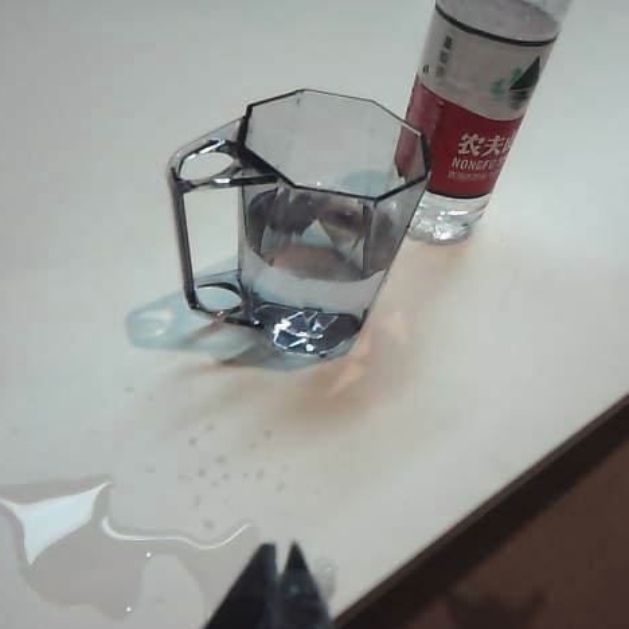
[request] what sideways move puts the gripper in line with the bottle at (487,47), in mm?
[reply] My estimate is 80 mm right.
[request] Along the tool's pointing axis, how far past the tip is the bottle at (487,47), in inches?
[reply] About 10.5 in along the axis.
